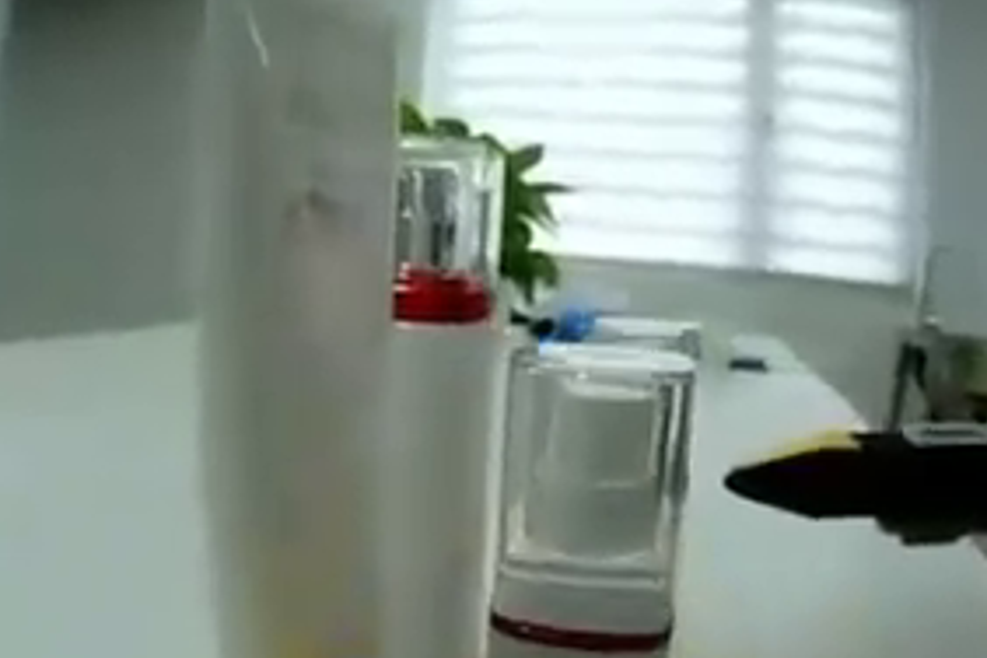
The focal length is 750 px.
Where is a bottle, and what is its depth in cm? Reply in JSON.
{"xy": [596, 411], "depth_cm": 11.5}
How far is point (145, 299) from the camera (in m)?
2.921
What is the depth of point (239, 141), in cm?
11.1
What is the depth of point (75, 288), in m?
3.010
